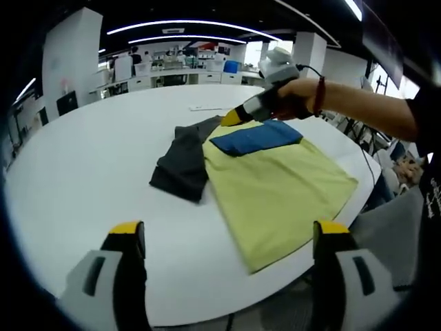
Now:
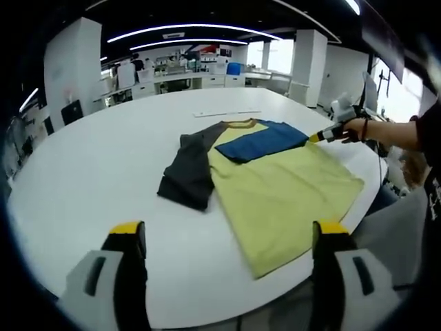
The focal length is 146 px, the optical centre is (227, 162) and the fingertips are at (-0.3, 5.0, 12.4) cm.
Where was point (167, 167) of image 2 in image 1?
[160, 158]
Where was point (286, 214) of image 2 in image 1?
[281, 208]
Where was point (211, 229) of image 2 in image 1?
[205, 221]
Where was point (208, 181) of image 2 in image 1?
[202, 173]
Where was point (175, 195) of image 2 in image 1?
[168, 186]
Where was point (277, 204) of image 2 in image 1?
[272, 198]
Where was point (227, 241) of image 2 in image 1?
[222, 233]
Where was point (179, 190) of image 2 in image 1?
[172, 181]
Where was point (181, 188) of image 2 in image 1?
[175, 179]
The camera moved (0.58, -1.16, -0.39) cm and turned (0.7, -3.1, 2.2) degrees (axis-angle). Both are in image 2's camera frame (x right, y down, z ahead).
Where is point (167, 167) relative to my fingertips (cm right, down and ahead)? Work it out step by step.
Match in image 1: (160, 158)
Lens distortion: small
With the camera's turn undone = (160, 158) rotated by (-0.7, 3.1, -2.2) degrees = (169, 162)
Disparity in y = 162 - 167 = -5 px, too small to triangulate
Depth ≈ 29.0 cm
Right of the camera ≈ -12.7 cm
Down from the camera ≈ 1.1 cm
Offset = (right, down, depth) - fingertips = (-12.7, 1.1, 29.0) - (-0.3, 5.0, 12.4) = (-12.4, -3.9, 16.6) cm
Between the fingers? no
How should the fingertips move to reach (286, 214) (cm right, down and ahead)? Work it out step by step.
Match in image 1: (281, 208)
Lens distortion: small
With the camera's turn undone = (281, 208) rotated by (-0.7, 3.1, -2.2) degrees = (292, 209)
Disparity in x = 292 - 286 = 6 px, too small to triangulate
Depth ≈ 22.6 cm
Right of the camera ≈ 10.2 cm
Down from the camera ≈ 8.9 cm
Offset = (right, down, depth) - fingertips = (10.2, 8.9, 22.6) - (-0.3, 5.0, 12.4) = (10.5, 3.9, 10.2) cm
Between the fingers? no
